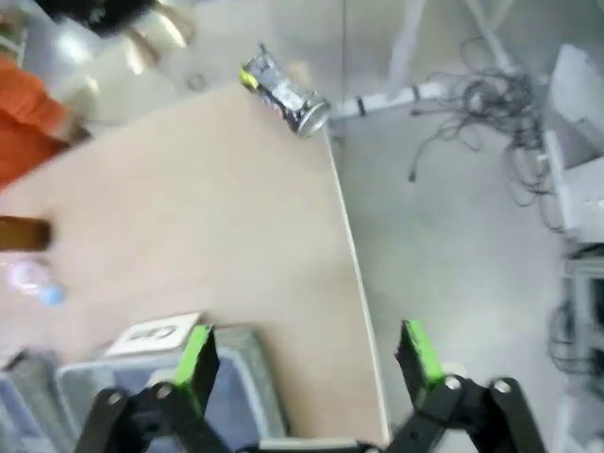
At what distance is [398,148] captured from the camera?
1217 millimetres

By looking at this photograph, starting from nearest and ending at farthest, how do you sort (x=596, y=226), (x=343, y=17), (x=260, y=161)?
(x=260, y=161) → (x=596, y=226) → (x=343, y=17)

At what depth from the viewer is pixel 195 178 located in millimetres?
414

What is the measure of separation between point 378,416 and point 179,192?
381 millimetres

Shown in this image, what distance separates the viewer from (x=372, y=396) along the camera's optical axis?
0.375m

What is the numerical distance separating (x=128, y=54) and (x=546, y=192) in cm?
200.1

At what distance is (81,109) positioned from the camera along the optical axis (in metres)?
1.399

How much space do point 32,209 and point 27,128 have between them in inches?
11.95

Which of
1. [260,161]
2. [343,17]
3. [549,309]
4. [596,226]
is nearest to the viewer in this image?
[260,161]

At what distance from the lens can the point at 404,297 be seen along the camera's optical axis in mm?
1205

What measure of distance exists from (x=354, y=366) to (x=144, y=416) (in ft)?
1.084

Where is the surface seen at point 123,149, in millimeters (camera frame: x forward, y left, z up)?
(433, 259, 122)

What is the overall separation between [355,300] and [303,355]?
0.091 m

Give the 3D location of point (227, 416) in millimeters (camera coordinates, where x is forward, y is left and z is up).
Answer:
(390, 97, -237)

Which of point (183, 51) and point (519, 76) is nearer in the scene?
point (519, 76)

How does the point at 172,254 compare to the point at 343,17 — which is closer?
the point at 172,254

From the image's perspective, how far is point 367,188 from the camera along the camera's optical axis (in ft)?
4.039

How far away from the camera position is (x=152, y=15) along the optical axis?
1292mm

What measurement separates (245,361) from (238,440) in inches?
6.39

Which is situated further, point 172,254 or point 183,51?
point 183,51

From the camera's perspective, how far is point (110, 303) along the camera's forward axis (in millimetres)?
427

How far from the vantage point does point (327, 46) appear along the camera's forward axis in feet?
4.192

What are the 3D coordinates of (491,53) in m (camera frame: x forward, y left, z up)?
(1.165, -0.818, 0.784)
